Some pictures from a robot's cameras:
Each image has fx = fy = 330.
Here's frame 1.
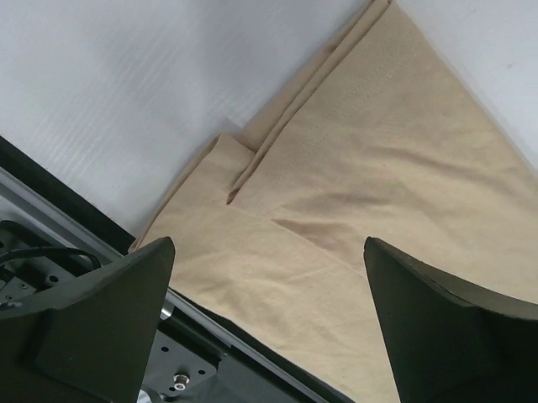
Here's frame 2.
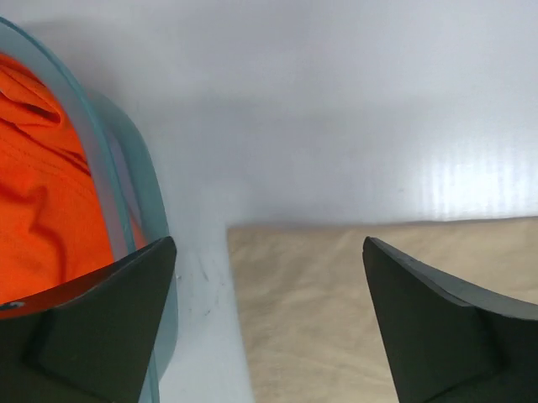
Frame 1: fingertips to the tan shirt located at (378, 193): 0.089 m.
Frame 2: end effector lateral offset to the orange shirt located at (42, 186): Left by 0.153 m.
